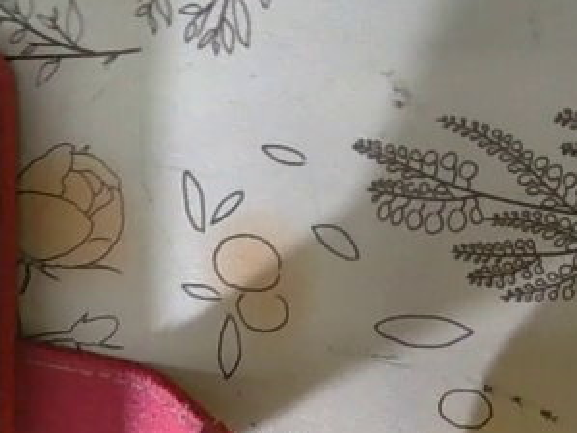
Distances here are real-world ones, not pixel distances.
If I drew a straight line from the spot at x=33, y=70 to the spot at x=340, y=387, how long would it be? No need to be exact.
=> approx 6 cm
Looking at this photo, what's the depth of the spot at x=527, y=136? No need to be exact.
=> 8 cm.
I'm trying to figure out if the spot at x=543, y=105 or the spot at x=39, y=383 is closer to the camera. Which?
=> The spot at x=543, y=105, by the look of it.
What distance is the spot at x=340, y=387 from the camera at? No need to be exact.
=> Roughly 10 cm from the viewpoint.
What is the direct line distance between the spot at x=543, y=105 and the spot at x=39, y=383? No need to be exact.
=> Best guess: 8 cm.
In this picture, how far from the camera is the spot at x=361, y=277? No need to be exact.
=> The depth is 9 cm.
